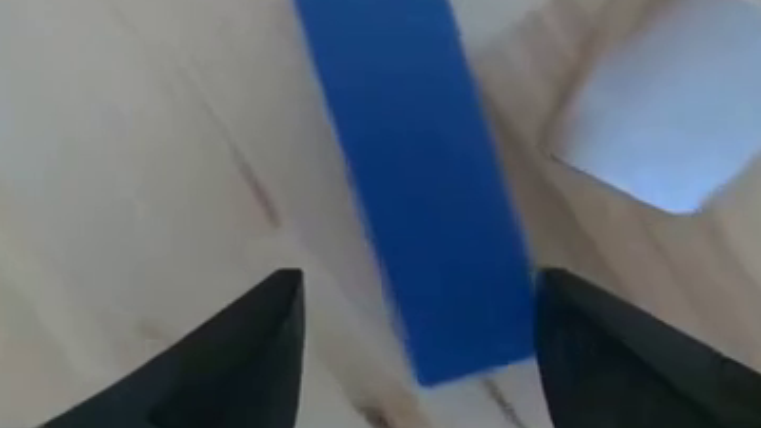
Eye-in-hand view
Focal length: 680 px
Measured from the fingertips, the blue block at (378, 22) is 45 millimetres away.
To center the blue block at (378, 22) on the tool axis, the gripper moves 7 millimetres left and 42 millimetres up.
